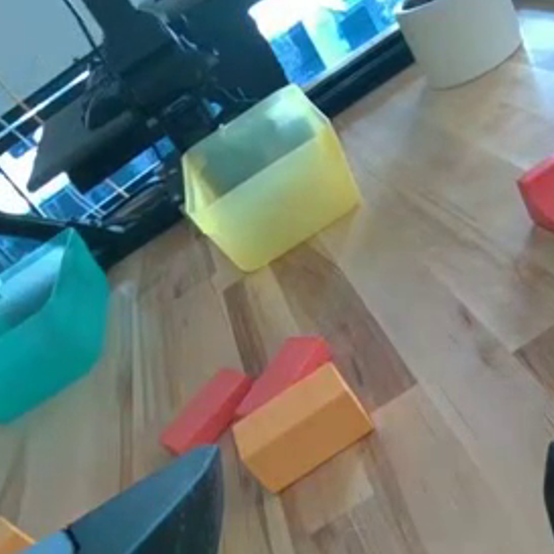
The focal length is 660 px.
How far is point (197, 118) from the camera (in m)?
0.665
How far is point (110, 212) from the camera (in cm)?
79.5
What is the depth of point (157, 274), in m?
0.630
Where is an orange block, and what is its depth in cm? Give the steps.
Pixel: (309, 423)
Opposite edges: (245, 465), (352, 395)
Apparent size = √((352 − 245)² + (465 − 395)²) = 128 px
Real size ≈ 6.1 cm
Depth = focal length × real size ÷ apparent size = 660 × 6.1 ÷ 128 = 31.5 cm
